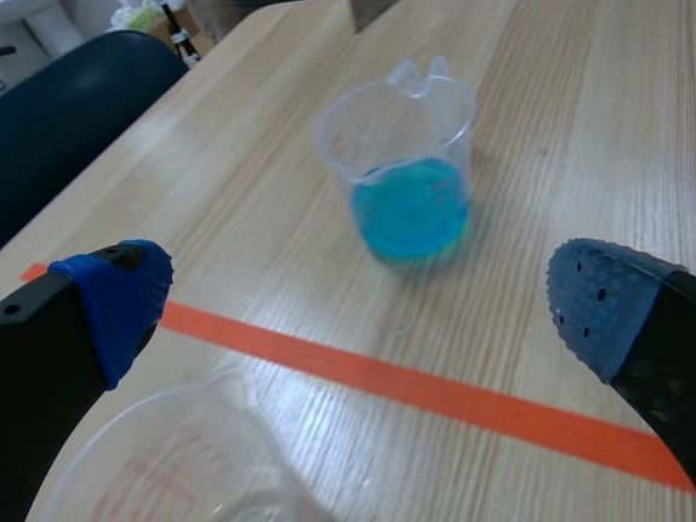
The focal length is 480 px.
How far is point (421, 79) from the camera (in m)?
0.310
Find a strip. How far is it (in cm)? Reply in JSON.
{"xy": [600, 442], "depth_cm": 20.7}
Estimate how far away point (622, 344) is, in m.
0.080
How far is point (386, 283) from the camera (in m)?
0.302
